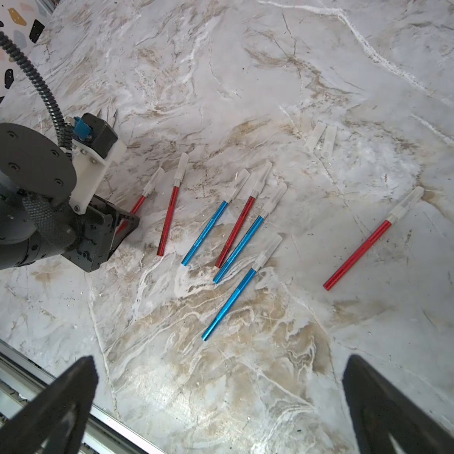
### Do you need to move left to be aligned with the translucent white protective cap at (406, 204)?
no

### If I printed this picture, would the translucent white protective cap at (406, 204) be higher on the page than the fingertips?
yes

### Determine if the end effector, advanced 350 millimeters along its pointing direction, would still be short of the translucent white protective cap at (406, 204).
no

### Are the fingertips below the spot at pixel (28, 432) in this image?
no

